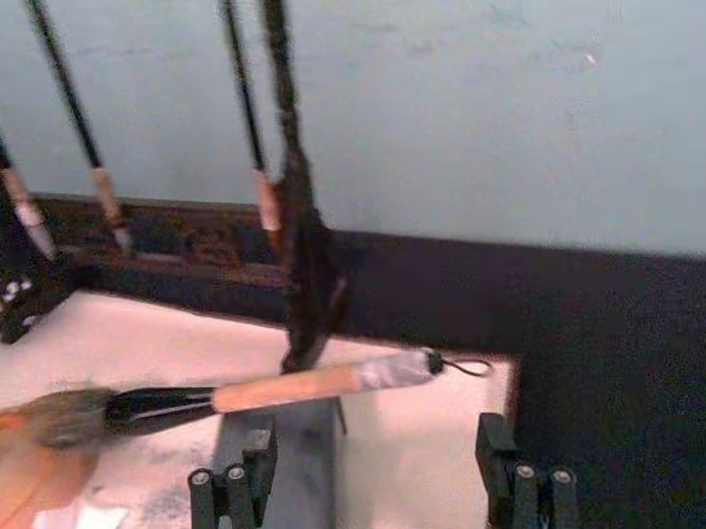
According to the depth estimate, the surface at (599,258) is 415 mm from the camera.
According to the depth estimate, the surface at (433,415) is 301 mm from the camera.
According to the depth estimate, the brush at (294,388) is 231 mm from the camera.
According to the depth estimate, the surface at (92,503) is 277 mm from the camera.
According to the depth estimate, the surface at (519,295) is 389 mm from the camera.
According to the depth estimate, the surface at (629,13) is 339 mm from the camera.
